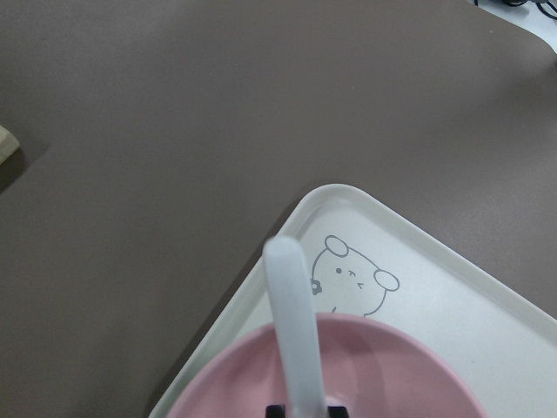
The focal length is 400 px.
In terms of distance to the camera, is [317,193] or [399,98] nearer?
[317,193]

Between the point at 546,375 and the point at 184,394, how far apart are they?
0.24m

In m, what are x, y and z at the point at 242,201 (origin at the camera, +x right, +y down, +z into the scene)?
(-0.026, -0.007, 0.283)

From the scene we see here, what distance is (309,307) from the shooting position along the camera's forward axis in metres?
0.16

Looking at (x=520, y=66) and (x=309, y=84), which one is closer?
(x=309, y=84)

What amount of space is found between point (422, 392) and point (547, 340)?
13.7 centimetres

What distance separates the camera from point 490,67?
0.37 meters

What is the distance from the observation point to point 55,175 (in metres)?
0.27

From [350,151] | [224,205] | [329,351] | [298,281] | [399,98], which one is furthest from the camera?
[399,98]

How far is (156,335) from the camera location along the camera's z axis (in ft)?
0.80

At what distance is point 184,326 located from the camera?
0.25 meters

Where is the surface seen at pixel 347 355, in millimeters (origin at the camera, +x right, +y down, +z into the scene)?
(37, 77, 217)

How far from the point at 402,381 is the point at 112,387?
0.16 m

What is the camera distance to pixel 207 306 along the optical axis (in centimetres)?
25.5

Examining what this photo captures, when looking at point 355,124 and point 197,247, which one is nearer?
point 197,247

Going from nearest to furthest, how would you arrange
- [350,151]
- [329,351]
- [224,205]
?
[329,351], [224,205], [350,151]

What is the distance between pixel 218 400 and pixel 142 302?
81 mm

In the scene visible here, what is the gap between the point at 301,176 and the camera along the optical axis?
298mm

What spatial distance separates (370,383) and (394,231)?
111mm

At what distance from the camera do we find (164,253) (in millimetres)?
262

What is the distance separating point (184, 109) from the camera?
0.994 ft

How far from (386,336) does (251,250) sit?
0.11m

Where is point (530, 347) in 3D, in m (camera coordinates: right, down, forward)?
(0.173, 0.094, 0.277)
